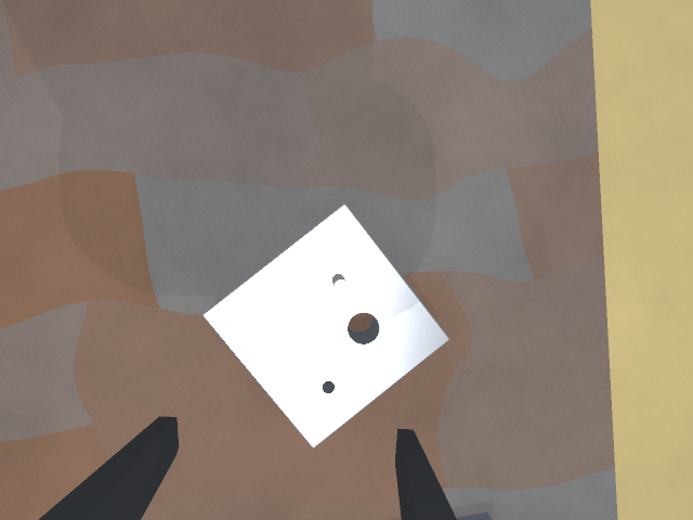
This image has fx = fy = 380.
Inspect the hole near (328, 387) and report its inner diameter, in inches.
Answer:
0.2
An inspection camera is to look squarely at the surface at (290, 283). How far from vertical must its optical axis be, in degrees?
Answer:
0
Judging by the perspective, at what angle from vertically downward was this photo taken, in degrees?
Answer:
4
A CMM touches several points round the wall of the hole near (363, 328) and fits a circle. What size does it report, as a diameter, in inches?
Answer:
0.5
